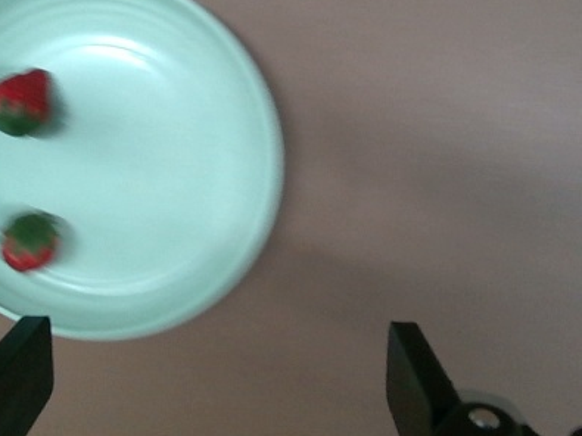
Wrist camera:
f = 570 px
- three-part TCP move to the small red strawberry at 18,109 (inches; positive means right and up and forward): (-4.3, +2.6, +5.0)
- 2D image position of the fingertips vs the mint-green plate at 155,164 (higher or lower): lower
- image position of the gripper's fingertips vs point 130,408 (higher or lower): higher
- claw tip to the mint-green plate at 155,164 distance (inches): 6.6
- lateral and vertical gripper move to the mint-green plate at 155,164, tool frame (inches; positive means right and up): (-1.8, +1.3)
